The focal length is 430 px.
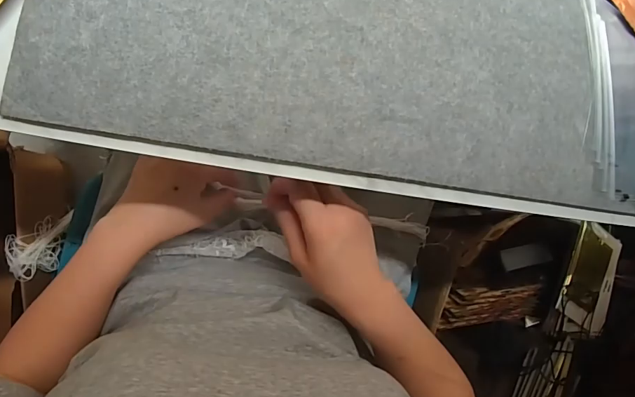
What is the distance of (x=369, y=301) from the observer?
1.218 feet

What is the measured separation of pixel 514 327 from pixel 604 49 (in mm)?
544

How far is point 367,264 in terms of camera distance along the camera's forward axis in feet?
1.217

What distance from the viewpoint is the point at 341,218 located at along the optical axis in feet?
1.152

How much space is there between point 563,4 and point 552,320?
613 millimetres

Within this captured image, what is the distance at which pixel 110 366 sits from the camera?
250 millimetres

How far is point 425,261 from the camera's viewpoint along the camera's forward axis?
0.724m

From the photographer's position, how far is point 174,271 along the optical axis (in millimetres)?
412

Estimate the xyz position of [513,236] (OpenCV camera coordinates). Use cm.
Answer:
(35.6, 7.4, 71.6)

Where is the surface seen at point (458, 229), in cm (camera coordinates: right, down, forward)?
(25.0, 5.7, 72.7)

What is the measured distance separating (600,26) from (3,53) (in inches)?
23.44

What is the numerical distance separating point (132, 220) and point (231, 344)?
0.476ft

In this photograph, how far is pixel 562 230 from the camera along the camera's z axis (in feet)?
2.420

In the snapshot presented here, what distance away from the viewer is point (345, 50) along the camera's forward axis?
30.5cm

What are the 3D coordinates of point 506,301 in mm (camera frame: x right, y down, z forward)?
(364, 198, 746)

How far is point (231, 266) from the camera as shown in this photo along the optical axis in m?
0.433
